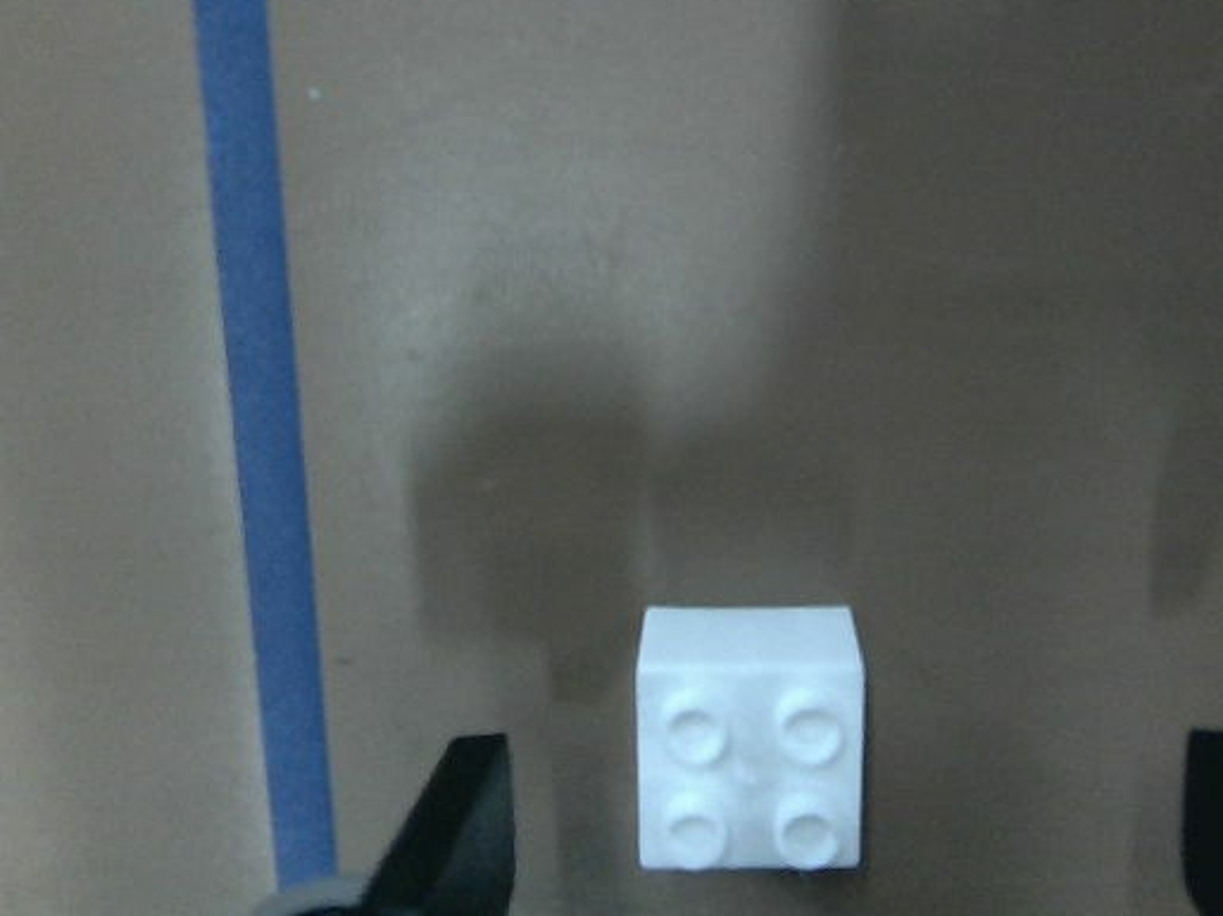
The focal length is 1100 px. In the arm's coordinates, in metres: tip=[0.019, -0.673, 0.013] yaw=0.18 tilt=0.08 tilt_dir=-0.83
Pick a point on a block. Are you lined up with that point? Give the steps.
Block: at (750, 769)
Spot straight below the gripper: (853, 745)
Offset right in the image: about -0.015 m
Offset up in the image: about -0.004 m
Image right, in the arm's axes = (cos(yaw), sin(yaw)) = (cos(0.18), sin(0.18)) = (0.984, 0.179)
Image up, in the arm's axes = (-sin(yaw), cos(yaw)) = (-0.179, 0.984)
Move = offset right * image right + offset up * image up = -0.015 * (0.984, 0.179) + (-0.004) * (-0.179, 0.984) = (-0.014, -0.007) m
Target = tip + move = (0.019, -0.673) + (-0.014, -0.007) = (0.005, -0.680) m
Distance to move = sqrt((-0.014)^2 + (-0.007)^2) = 0.016 m
Lined up (within 0.02 m)? 0.016 < 0.02, so yes
